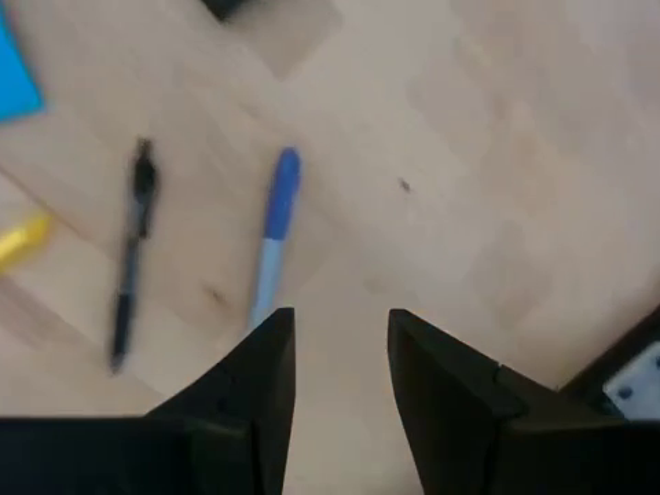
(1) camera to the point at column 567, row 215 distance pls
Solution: 0.294 m
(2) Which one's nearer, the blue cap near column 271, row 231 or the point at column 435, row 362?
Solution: The point at column 435, row 362
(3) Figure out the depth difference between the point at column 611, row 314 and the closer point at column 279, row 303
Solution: 0.046 m
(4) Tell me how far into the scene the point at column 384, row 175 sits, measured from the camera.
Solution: 0.266 m
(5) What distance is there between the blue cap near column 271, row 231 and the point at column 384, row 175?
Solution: 0.075 m
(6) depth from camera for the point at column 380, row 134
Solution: 0.259 m
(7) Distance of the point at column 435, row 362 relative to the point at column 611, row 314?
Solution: 0.301 m
